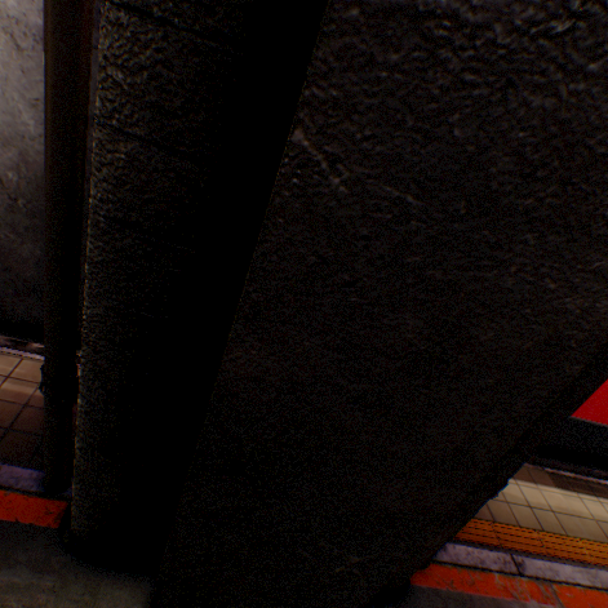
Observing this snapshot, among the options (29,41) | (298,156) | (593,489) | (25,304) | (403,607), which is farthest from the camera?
(593,489)

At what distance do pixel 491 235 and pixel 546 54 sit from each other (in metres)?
0.54

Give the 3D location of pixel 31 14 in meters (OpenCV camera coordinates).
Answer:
(-2.19, -2.29, 3.29)

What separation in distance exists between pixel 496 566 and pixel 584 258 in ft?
14.0

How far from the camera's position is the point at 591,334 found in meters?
1.80

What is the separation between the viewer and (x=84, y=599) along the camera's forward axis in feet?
9.46

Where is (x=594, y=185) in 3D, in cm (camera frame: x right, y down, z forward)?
(96, -39, 148)

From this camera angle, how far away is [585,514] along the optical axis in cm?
569

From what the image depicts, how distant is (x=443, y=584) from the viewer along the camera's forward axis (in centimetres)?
407

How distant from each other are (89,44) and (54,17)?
0.53 feet

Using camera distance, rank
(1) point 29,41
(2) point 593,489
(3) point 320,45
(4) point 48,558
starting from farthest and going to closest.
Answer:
(2) point 593,489, (1) point 29,41, (4) point 48,558, (3) point 320,45

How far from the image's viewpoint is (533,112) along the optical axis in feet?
4.44

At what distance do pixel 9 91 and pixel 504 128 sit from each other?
4057mm

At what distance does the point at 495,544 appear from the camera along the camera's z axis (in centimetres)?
470

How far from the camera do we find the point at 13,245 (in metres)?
4.19

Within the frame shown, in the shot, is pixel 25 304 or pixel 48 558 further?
pixel 25 304

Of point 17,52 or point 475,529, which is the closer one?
point 17,52

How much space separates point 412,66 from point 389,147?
0.22m

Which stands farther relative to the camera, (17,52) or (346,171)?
(17,52)

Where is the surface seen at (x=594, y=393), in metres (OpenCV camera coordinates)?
(3.23, 1.02, 4.83)

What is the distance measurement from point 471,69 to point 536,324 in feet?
3.32

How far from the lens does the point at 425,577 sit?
13.3 feet

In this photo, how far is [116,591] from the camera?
3.00m
